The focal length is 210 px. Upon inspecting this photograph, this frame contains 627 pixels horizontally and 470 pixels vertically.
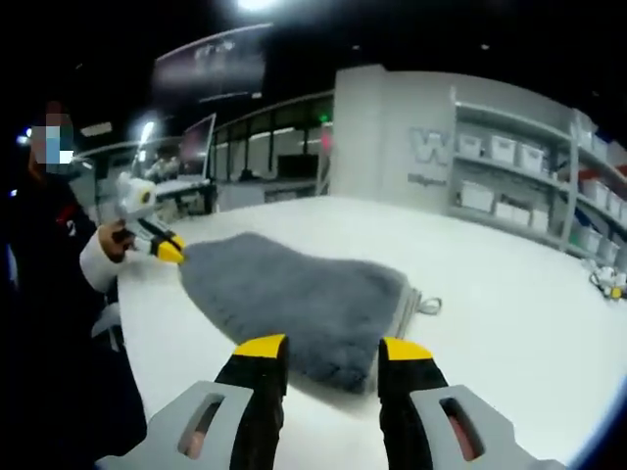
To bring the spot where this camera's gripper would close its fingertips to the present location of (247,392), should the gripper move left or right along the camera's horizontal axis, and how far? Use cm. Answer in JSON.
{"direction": "left", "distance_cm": 3.9}

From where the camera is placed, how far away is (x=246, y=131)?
4347 mm

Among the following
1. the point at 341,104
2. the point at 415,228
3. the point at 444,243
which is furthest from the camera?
the point at 341,104

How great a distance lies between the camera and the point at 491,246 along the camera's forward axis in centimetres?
55.4

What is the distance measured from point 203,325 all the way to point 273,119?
185.59 inches

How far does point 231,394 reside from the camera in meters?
0.05

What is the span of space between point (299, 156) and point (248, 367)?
3674mm

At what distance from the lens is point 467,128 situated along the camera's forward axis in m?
1.83

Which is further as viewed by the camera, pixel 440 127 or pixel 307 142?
pixel 307 142

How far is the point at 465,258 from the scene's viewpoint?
0.44 meters

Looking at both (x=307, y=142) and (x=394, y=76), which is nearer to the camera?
(x=394, y=76)

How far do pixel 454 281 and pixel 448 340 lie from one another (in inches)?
6.82

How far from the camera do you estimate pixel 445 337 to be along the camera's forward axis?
0.681 ft

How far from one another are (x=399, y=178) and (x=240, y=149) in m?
4.05

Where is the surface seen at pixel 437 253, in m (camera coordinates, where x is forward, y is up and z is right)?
(0.473, -0.025, 0.284)

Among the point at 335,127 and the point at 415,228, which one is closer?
the point at 415,228

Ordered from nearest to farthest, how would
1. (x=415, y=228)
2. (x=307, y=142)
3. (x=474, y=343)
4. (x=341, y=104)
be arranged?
(x=474, y=343) < (x=415, y=228) < (x=341, y=104) < (x=307, y=142)

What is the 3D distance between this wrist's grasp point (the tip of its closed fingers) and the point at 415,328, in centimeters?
15.2

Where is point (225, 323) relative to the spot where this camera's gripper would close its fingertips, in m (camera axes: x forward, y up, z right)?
(0.073, -0.034, -0.122)

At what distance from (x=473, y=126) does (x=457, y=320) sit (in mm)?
2734

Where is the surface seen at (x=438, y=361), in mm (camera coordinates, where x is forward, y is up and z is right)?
(173, -127, 121)

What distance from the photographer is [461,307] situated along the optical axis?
0.26 metres

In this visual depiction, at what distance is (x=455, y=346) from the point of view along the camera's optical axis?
0.19 meters

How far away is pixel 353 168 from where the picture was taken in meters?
2.75

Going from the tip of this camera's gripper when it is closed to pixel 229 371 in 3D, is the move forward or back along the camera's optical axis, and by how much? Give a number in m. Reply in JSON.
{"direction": "back", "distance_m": 0.062}

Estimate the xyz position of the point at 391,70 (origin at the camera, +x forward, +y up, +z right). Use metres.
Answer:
(2.040, 2.421, 0.921)

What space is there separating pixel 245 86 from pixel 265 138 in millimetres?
4160
